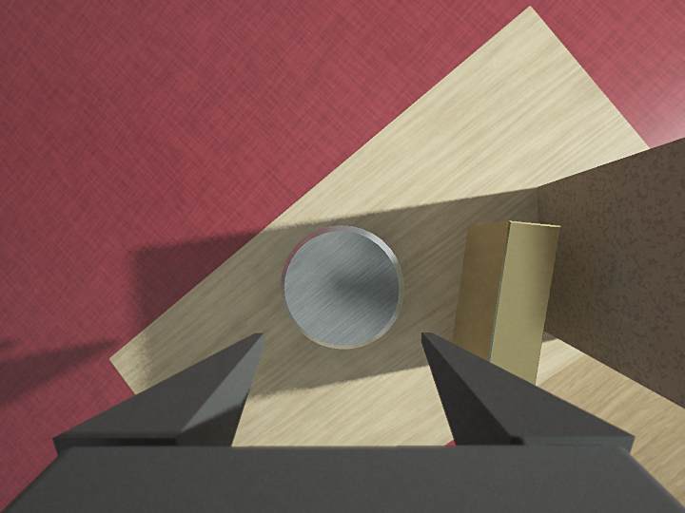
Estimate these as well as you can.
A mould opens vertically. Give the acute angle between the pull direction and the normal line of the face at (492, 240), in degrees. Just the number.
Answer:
90
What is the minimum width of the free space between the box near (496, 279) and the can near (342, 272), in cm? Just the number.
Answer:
4.2
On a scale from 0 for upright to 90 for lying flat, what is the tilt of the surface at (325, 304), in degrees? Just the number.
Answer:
90
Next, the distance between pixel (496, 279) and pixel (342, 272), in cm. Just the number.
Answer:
9.1
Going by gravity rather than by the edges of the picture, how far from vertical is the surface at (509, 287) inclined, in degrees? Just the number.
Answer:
90
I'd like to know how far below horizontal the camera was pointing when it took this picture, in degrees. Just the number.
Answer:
82
